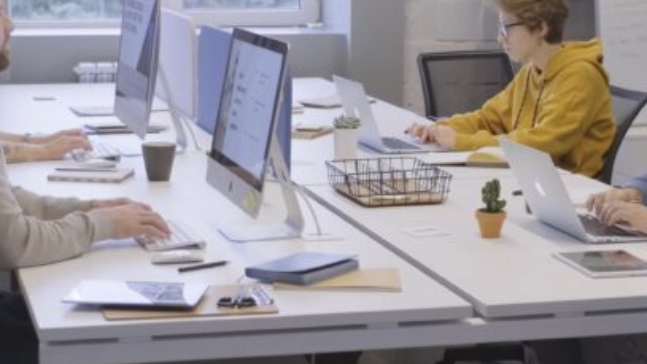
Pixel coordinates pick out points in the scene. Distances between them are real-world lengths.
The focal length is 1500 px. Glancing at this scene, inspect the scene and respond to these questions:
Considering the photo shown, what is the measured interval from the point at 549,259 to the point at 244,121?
2.19 ft

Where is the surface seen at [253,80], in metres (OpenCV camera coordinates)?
(-0.14, -0.20, 2.98)

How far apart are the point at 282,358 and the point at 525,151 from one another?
0.68m

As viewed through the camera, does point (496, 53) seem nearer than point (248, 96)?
No

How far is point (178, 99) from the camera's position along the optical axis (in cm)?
433

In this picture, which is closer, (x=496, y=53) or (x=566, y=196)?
(x=566, y=196)

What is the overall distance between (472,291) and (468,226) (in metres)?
0.55

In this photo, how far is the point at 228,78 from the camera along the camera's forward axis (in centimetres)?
316

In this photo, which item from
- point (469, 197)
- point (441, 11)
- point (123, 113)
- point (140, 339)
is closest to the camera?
point (140, 339)

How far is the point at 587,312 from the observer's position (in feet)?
8.37

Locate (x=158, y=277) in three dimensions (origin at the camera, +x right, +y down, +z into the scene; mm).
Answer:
(-296, 170, 2692)

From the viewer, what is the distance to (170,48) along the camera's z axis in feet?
14.6

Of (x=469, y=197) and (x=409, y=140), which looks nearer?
(x=469, y=197)

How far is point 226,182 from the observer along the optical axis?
10.2 feet

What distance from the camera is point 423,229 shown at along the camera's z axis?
3.09 metres

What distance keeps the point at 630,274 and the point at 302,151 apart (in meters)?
1.59

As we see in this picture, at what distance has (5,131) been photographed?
4437 millimetres

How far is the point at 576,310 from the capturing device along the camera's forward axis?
8.33 ft

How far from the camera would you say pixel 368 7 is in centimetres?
608

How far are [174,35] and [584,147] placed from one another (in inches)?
48.2

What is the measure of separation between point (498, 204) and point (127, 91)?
1472 millimetres

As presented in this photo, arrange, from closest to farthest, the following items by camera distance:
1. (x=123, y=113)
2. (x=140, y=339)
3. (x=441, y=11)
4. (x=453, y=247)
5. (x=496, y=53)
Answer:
(x=140, y=339) → (x=453, y=247) → (x=123, y=113) → (x=496, y=53) → (x=441, y=11)

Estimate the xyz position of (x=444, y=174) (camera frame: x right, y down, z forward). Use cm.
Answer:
(28, -2, 348)
